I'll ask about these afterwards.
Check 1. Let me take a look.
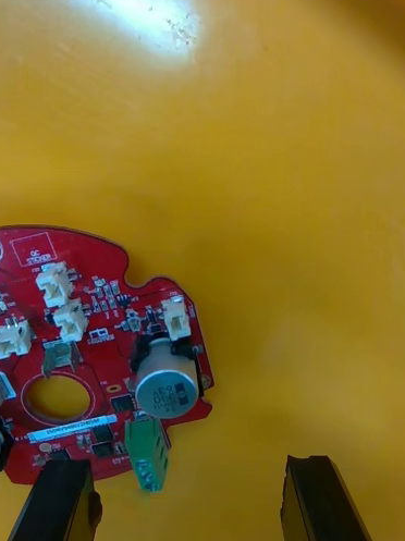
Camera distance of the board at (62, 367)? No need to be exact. 12 centimeters
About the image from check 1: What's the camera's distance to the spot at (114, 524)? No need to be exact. 15 centimeters
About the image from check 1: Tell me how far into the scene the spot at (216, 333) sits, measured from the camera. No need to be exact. 13 centimeters
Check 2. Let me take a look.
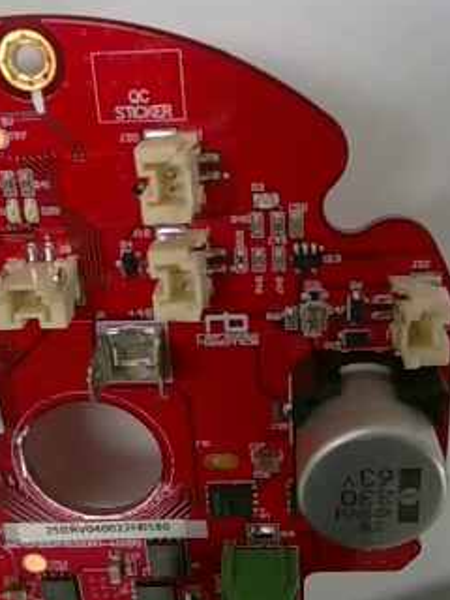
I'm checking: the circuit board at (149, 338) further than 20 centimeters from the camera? No
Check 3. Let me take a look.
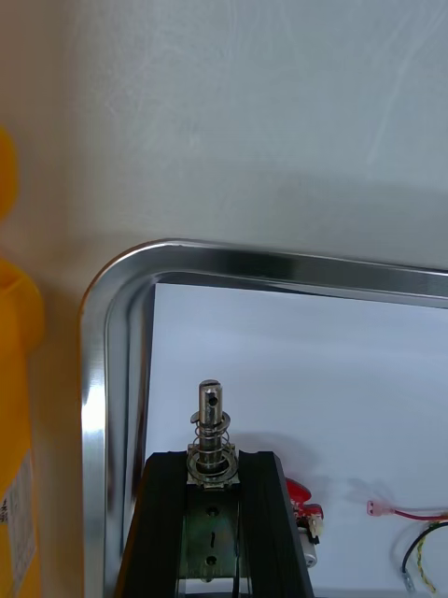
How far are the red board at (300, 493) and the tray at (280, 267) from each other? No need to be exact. 13 centimeters
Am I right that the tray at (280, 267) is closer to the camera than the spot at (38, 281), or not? Yes
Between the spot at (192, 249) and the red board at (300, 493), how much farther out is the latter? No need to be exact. 6 centimeters
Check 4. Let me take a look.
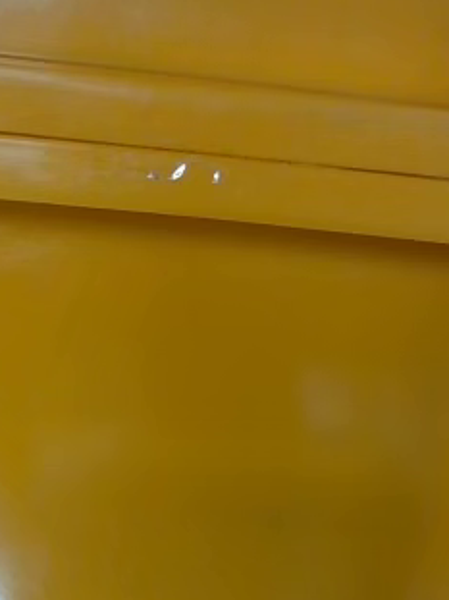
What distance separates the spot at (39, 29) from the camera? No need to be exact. 23 centimeters
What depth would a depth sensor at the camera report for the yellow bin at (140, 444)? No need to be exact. 27 centimeters
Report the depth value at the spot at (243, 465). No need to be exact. 28 centimeters
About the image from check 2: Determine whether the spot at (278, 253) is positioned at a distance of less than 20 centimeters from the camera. Yes
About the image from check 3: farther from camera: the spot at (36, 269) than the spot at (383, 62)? Yes
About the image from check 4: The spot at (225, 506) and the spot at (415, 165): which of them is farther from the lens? The spot at (225, 506)
